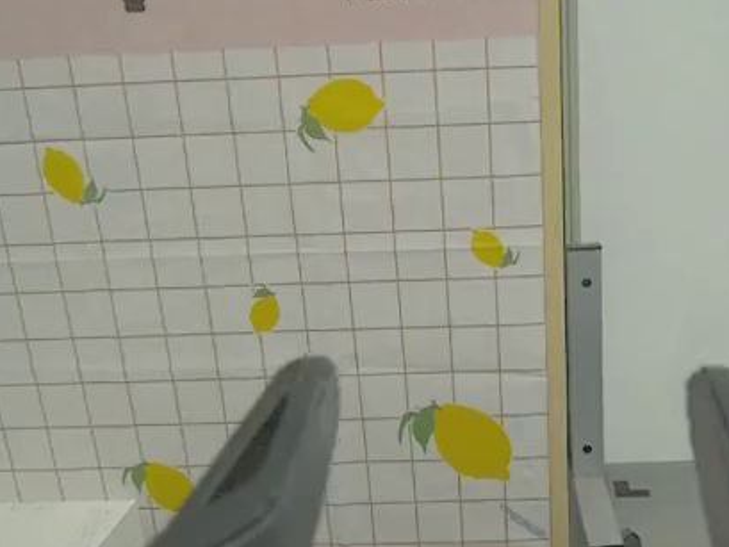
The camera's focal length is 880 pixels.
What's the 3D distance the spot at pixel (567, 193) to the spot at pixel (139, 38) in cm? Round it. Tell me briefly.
Just about 45 centimetres.

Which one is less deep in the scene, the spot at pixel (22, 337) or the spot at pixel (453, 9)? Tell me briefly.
Going with the spot at pixel (453, 9).

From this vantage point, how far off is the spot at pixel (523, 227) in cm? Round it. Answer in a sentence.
It's about 83 centimetres away.

